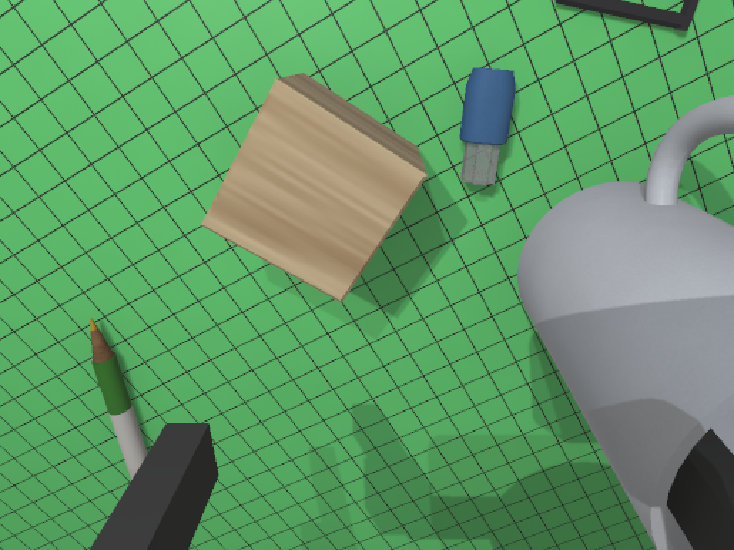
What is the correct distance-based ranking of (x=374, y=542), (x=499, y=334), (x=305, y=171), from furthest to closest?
1. (x=374, y=542)
2. (x=499, y=334)
3. (x=305, y=171)

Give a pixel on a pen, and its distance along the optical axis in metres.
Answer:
(117, 401), 0.229 metres

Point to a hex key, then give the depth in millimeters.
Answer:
(636, 9), 159 millimeters

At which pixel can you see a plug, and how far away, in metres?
(485, 123), 0.167 metres

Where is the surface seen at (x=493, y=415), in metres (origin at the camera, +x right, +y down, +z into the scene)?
(0.062, 0.068, 0.237)

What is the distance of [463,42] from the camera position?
0.169 m

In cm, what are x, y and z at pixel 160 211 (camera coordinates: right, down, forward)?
(-8.3, -2.6, 20.0)

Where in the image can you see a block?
(315, 185)

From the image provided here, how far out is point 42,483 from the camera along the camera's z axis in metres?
0.265

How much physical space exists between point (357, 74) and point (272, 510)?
0.735 feet

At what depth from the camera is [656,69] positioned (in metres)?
0.170

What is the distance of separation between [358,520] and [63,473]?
15.5 cm

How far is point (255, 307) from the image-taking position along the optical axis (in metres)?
0.217

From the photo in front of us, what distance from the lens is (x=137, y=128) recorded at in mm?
187

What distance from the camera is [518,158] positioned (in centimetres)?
18.5

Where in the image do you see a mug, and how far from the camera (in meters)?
(703,328), 0.104 meters

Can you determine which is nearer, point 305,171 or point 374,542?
point 305,171

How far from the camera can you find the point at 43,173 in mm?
195

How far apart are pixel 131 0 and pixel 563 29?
0.150 metres

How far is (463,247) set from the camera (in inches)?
7.93

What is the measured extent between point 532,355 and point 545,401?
2.7 cm
